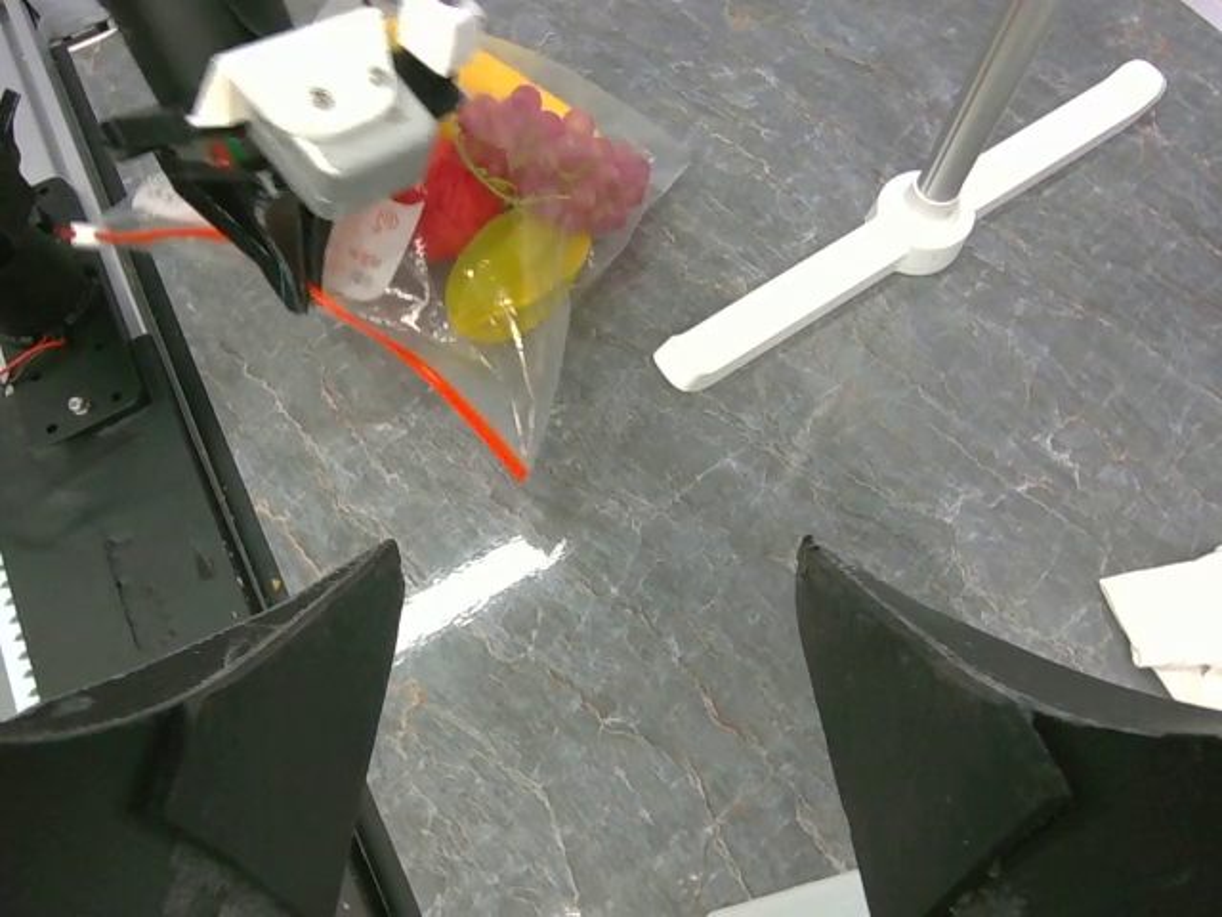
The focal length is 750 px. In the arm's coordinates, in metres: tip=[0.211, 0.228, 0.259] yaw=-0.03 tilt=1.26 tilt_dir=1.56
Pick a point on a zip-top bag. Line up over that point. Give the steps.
Zip-top bag: at (501, 230)
Spot straight below the gripper: (628, 689)
Gap right in the picture ~ -0.066 m
Gap up in the picture ~ 0.245 m
Picture right, in the arm's axes = (cos(yaw), sin(yaw)) = (cos(-0.03), sin(-0.03)) = (1.000, -0.030)
Picture up, in the arm's axes = (-sin(yaw), cos(yaw)) = (0.030, 1.000)
Move = gap right * picture right + gap up * picture up = -0.066 * (1.000, -0.030) + 0.245 * (0.030, 1.000) = (-0.059, 0.247) m
New position = tip + move = (0.211, 0.228) + (-0.059, 0.247) = (0.152, 0.475) m
Length of the move = sqrt((-0.059)**2 + 0.247**2) = 0.254 m
Lined up already (within 0.02 m)? 0.254 >= 0.02, so no
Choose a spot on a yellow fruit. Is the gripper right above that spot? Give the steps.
Yellow fruit: at (506, 272)
Spot straight below the gripper: (628, 689)
Gap right in the picture ~ -0.063 m
Gap up in the picture ~ 0.222 m
Picture right, in the arm's axes = (cos(yaw), sin(yaw)) = (cos(-0.03), sin(-0.03)) = (1.000, -0.030)
Picture up, in the arm's axes = (-sin(yaw), cos(yaw)) = (0.030, 1.000)
Move = gap right * picture right + gap up * picture up = -0.063 * (1.000, -0.030) + 0.222 * (0.030, 1.000) = (-0.056, 0.224) m
New position = tip + move = (0.211, 0.228) + (-0.056, 0.224) = (0.155, 0.452) m
Length of the move = sqrt((-0.056)**2 + 0.224**2) = 0.231 m
Lined up (within 0.02 m)? 0.231 >= 0.02, so no
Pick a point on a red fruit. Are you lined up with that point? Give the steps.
Red fruit: at (447, 199)
Spot straight below the gripper: (628, 689)
Gap right in the picture ~ -0.094 m
Gap up in the picture ~ 0.256 m
Picture right, in the arm's axes = (cos(yaw), sin(yaw)) = (cos(-0.03), sin(-0.03)) = (1.000, -0.030)
Picture up, in the arm's axes = (-sin(yaw), cos(yaw)) = (0.030, 1.000)
Move = gap right * picture right + gap up * picture up = -0.094 * (1.000, -0.030) + 0.256 * (0.030, 1.000) = (-0.086, 0.259) m
New position = tip + move = (0.211, 0.228) + (-0.086, 0.259) = (0.125, 0.487) m
Length of the move = sqrt((-0.086)**2 + 0.259**2) = 0.273 m
Lined up (within 0.02 m)? 0.273 >= 0.02, so no
